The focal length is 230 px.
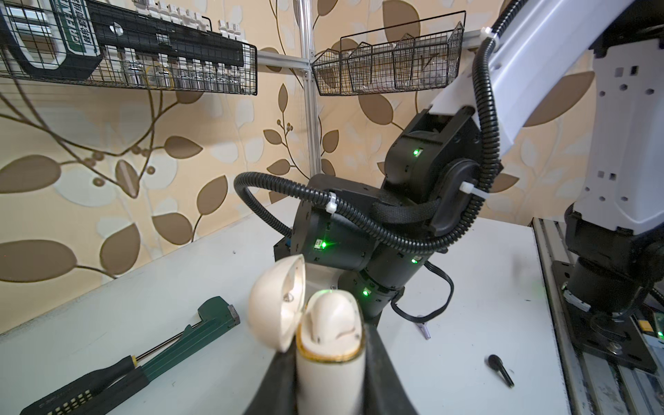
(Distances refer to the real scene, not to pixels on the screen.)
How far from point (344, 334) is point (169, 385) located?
13.02 inches

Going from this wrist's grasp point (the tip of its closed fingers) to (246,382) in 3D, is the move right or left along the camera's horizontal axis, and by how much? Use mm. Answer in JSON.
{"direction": "left", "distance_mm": 102}

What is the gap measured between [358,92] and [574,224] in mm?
563

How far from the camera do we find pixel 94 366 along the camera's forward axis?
305mm

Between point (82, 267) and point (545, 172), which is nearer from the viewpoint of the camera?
point (82, 267)

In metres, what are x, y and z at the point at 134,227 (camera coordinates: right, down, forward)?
(-0.425, 0.043, 0.498)

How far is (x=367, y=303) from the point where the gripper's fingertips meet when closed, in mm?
153

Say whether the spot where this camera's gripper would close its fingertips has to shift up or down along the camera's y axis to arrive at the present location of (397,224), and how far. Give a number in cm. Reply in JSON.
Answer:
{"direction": "up", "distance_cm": 3.6}

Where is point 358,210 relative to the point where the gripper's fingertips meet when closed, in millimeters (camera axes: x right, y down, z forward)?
(21, -47, 85)

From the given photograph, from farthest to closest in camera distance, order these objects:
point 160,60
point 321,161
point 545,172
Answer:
1. point 321,161
2. point 545,172
3. point 160,60

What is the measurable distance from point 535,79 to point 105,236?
68.7 centimetres

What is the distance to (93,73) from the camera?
312 mm

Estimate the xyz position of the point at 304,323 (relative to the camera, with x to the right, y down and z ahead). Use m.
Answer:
(-0.009, 0.035, 0.074)

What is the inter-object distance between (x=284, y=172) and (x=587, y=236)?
2.454 feet

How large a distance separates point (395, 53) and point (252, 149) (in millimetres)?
476

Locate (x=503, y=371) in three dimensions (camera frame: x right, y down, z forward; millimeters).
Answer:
(198, 177, 265)

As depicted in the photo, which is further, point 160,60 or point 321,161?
point 321,161

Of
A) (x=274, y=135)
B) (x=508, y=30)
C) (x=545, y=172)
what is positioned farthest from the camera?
(x=274, y=135)

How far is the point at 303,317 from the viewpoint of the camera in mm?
76

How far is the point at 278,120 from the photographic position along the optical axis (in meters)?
0.78

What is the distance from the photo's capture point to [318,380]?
0.206 ft

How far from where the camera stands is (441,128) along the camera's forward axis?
0.20m

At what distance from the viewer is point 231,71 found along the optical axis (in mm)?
451

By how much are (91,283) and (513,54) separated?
714 mm

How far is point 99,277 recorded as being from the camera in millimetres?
464

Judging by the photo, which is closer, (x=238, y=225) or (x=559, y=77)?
(x=559, y=77)

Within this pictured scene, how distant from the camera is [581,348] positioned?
291 mm
